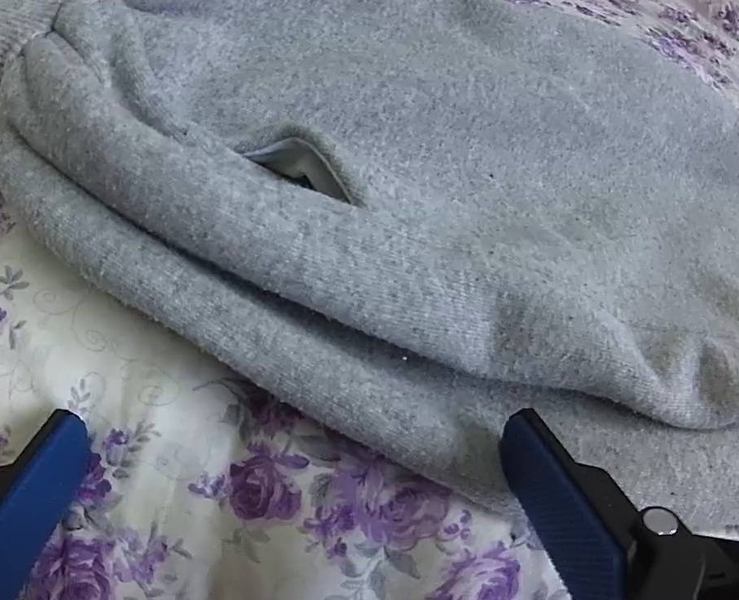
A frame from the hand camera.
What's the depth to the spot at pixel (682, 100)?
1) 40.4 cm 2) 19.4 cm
2

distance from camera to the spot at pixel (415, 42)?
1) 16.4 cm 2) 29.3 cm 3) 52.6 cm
1

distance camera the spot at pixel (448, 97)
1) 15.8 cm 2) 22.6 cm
1

